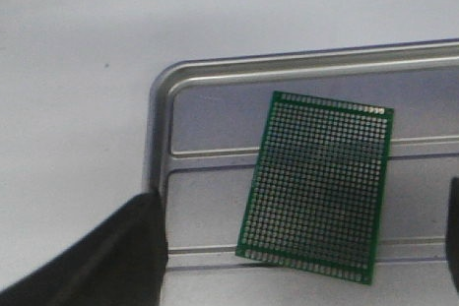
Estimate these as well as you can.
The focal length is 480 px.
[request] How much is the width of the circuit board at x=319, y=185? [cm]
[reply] 6.1 cm
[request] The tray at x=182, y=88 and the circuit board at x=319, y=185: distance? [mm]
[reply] 88 mm
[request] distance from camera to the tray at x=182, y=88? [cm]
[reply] 25.2 cm
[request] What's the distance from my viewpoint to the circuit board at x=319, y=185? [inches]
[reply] 8.8 in
